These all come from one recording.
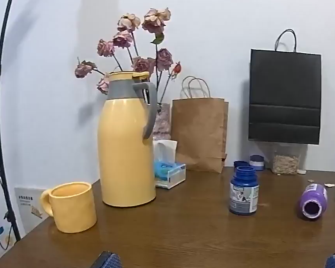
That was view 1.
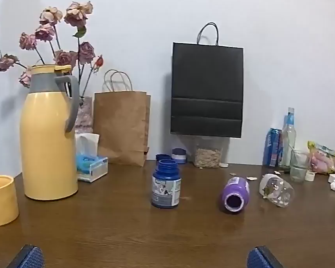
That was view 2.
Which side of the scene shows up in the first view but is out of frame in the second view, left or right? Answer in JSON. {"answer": "left"}
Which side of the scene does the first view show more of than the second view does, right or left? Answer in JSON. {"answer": "left"}
